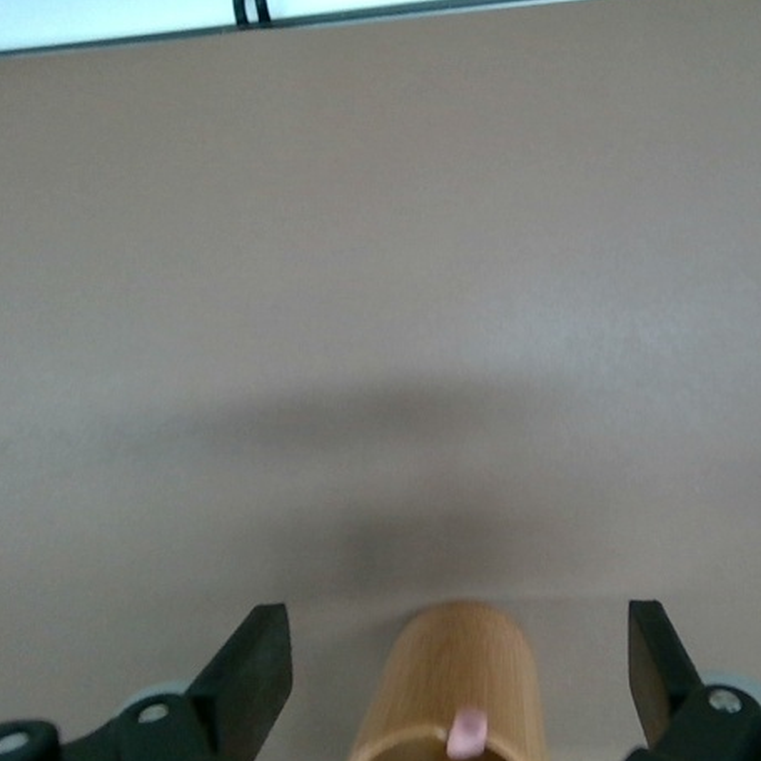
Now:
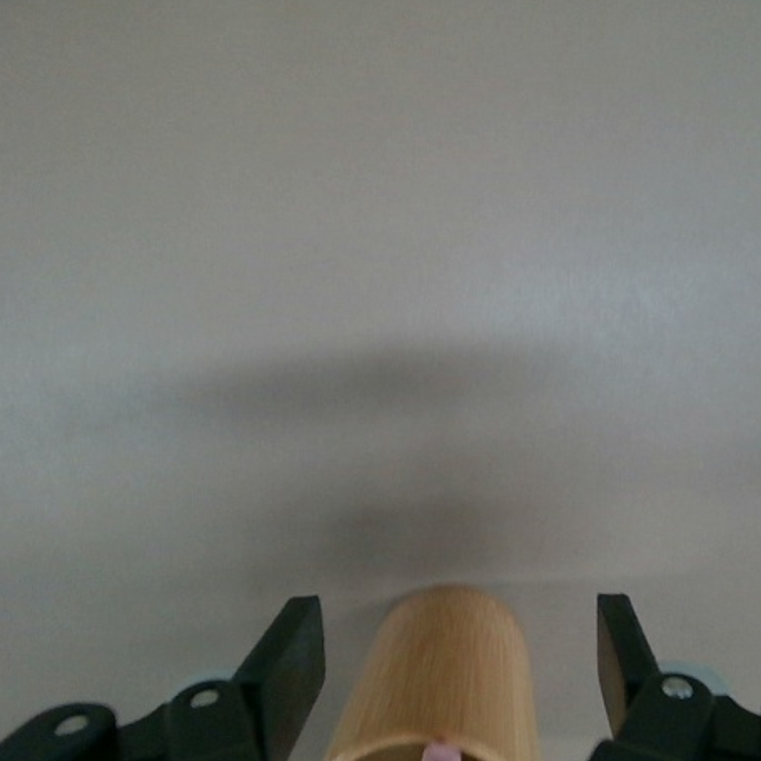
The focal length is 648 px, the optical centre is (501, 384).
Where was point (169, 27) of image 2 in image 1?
[218, 88]
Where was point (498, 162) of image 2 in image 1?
[511, 211]
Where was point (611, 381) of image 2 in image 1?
[613, 410]
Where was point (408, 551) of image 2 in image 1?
[423, 567]
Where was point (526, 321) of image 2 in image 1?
[536, 354]
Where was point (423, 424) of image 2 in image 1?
[439, 448]
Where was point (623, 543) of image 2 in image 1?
[624, 561]
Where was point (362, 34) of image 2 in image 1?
[391, 96]
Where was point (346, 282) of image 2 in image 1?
[371, 317]
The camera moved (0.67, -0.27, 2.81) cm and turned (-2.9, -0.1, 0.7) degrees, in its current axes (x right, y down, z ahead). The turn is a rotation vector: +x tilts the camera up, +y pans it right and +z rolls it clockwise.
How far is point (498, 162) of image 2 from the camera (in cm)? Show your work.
Same point in image 1: (511, 211)
Lens distortion: small
Corrected for the turn = (511, 211) rotated by (2.9, 0.1, -0.7) degrees = (510, 175)
Shift in y = 175 - 162 = 13 px
Pixels from centre = 175 - 384 = -209 px
Depth = (focal length · move down - pixels from centre · move ahead) / shift = (648 · (-0.27) - (-209) · 2.81) / 13 = (-174.96 - (-587.29)) / 13 = 412.33 / 13 = 31.7 cm
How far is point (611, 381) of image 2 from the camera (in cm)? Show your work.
Same point in image 1: (613, 410)
Lens distortion: small
Corrected for the turn = (613, 410) rotated by (2.9, 0.1, -0.7) degrees = (614, 376)
Shift in y = 376 - 381 = -5 px, too small to triangulate
Depth by eye ≈ 32.1 cm
